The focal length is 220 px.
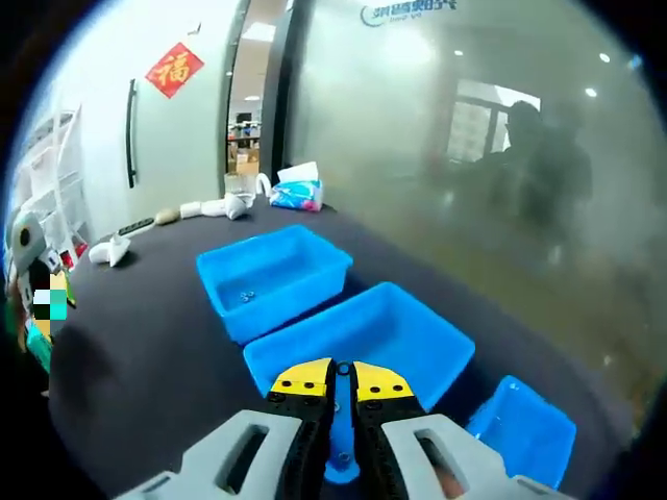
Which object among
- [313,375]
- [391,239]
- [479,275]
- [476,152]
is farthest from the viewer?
[391,239]

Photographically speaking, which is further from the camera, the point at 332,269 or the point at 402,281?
the point at 402,281

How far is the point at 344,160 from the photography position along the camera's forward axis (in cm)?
48.0

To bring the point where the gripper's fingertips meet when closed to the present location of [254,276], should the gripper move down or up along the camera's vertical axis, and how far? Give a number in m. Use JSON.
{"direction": "up", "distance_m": 0.027}

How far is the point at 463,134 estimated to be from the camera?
0.271 meters

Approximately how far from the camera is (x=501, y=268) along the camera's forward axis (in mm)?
288

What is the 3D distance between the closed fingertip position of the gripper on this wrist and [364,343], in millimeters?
99

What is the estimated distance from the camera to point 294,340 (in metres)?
0.168

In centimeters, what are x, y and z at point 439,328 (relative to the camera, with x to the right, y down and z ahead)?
(9.0, 6.8, 18.5)

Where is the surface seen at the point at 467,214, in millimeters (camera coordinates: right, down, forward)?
(201, -69, 314)

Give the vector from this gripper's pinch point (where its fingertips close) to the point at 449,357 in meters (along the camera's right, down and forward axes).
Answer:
(0.088, 0.040, 0.046)

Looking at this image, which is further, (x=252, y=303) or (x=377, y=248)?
(x=377, y=248)

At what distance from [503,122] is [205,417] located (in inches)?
19.48

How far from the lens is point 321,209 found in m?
0.535

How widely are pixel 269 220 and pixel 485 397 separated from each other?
0.487 meters

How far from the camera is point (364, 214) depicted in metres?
0.485

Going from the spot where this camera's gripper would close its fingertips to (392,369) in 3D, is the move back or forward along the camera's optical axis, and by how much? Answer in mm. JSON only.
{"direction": "forward", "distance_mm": 68}

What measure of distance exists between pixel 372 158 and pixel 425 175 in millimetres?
126

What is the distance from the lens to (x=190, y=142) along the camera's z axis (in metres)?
1.088

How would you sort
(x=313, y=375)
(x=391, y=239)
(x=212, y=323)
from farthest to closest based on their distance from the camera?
(x=391, y=239) → (x=212, y=323) → (x=313, y=375)

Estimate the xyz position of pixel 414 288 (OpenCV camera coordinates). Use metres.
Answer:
(0.106, 0.048, 0.316)

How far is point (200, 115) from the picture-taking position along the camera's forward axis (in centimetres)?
102.4

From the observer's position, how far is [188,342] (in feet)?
0.598

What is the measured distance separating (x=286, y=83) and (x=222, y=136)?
1.001 metres

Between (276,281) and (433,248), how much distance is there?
0.902ft

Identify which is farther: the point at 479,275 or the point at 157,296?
the point at 479,275

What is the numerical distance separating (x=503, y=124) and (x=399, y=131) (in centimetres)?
19.5
